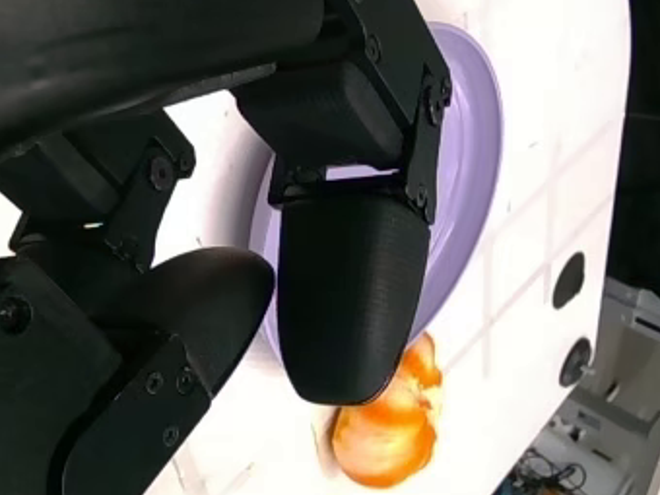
Going straight from the spot at (297, 282) to the plate at (466, 195) covers 35.9 cm.
Measured from the camera, the spot at (55, 92) is 6.6 cm away.
In camera coordinates, the plate at (466, 195) has a depth of 48.2 cm.
The spot at (47, 210) appears at a camera distance of 12.1 cm.
The difference in camera distance, the spot at (416, 185) minus the spot at (14, 20), is 7.5 cm.
Between the spot at (14, 20) and the spot at (416, 185), the distance is 8.6 cm.
By my estimate, the spot at (245, 294) is 12.4 cm from the camera.
